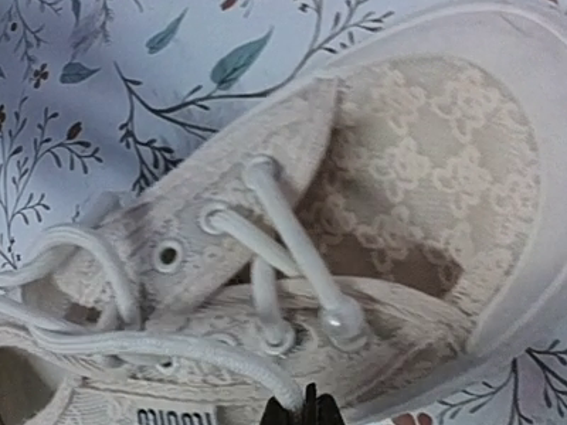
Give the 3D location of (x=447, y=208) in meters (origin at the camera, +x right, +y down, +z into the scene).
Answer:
(0.038, 0.000, 0.109)

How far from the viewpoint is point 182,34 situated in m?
0.201

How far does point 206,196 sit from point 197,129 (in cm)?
7.6

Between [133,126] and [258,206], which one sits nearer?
[258,206]

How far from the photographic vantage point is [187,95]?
0.195 meters

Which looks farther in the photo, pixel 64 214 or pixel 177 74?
pixel 64 214

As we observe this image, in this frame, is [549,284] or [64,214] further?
[64,214]

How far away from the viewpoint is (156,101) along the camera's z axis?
0.662 feet

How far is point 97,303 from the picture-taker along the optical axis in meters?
0.118

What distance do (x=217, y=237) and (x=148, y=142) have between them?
3.91 inches

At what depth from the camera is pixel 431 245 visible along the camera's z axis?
4.49 inches

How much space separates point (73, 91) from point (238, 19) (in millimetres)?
101

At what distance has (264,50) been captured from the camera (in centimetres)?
18.1

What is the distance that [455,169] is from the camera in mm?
106

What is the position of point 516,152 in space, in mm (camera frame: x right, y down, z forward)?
(49, -12, 94)

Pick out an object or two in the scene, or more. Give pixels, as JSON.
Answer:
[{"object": "laces", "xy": [295, 248]}]

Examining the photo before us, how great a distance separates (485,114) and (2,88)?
281 mm

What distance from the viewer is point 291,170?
0.114 meters
